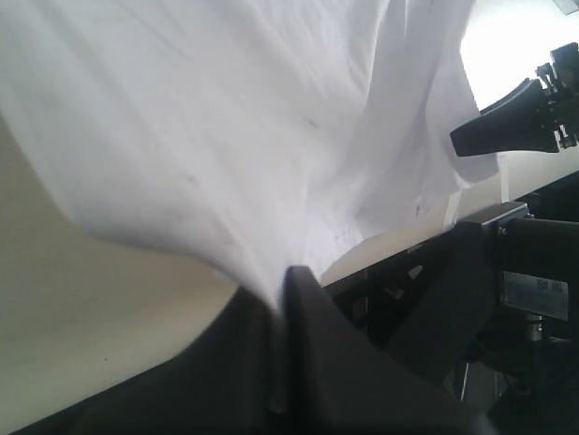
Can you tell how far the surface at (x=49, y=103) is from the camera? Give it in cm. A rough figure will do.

20 centimetres

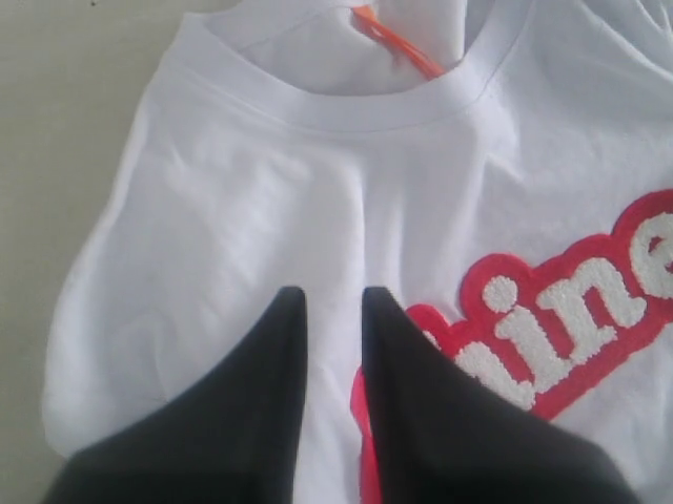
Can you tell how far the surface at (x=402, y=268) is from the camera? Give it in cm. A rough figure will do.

24 centimetres

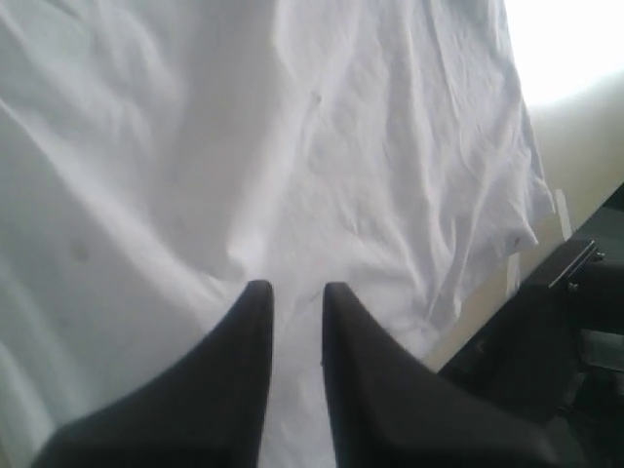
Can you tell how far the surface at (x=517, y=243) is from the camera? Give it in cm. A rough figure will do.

42 centimetres

